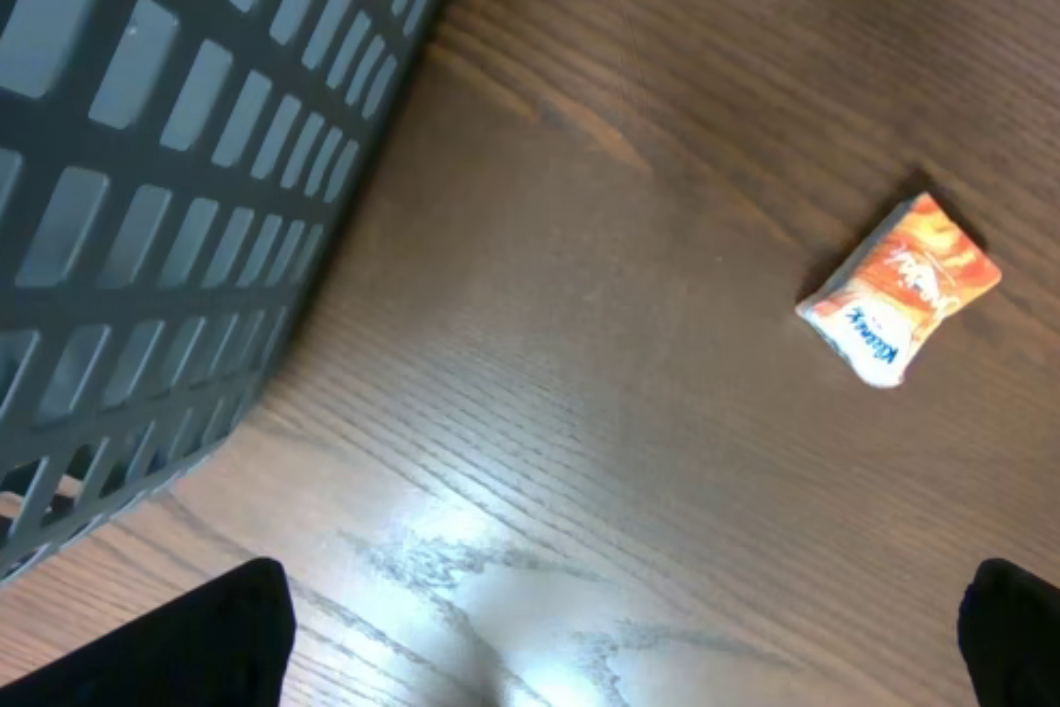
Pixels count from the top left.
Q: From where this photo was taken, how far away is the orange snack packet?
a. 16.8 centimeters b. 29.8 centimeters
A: b.
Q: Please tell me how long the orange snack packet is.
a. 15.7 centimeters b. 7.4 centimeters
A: b.
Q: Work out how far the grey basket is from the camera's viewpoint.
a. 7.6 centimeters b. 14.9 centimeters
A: b.
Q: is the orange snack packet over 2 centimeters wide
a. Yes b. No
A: a.
